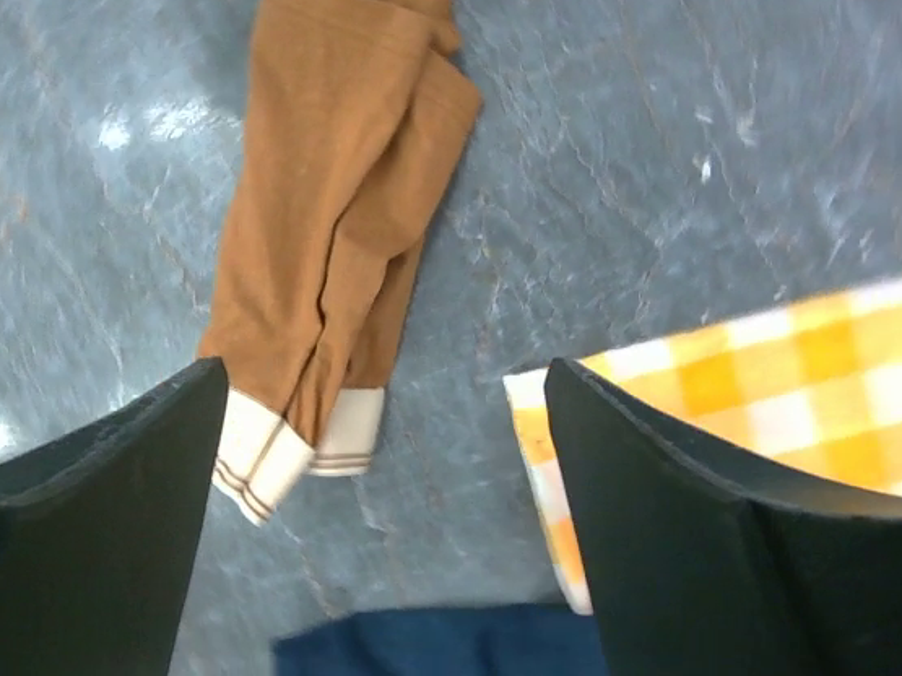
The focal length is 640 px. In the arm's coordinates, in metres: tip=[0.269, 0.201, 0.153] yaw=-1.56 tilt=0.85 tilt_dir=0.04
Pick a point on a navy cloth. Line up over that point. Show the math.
Navy cloth: at (511, 641)
Where the gripper would land: (398, 335)
Offset right in the image ≈ 0.049 m
Offset up in the image ≈ -0.137 m
Image right, in the arm's axes = (cos(yaw), sin(yaw)) = (cos(-1.56), sin(-1.56)) = (0.011, -1.000)
Image up, in the arm's axes = (-sin(yaw), cos(yaw)) = (1.000, 0.011)
Move = offset right × image right + offset up × image up = 0.049 × (0.011, -1.000) + (-0.137) × (1.000, 0.011) = (-0.136, -0.051) m
New position = tip + move = (0.269, 0.201) + (-0.136, -0.051) = (0.133, 0.150) m
Distance to move = √((-0.136)² + (-0.051)²) = 0.145 m
Already lined up (within 0.02 m)? 0.145 ≥ 0.02, so no
